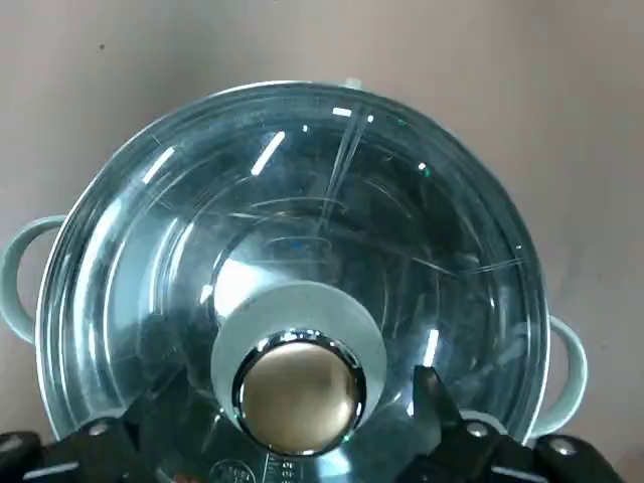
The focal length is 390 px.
> distance gripper fingertips→the round metal knob in m? Roughly is fine. Just the number.
0.03
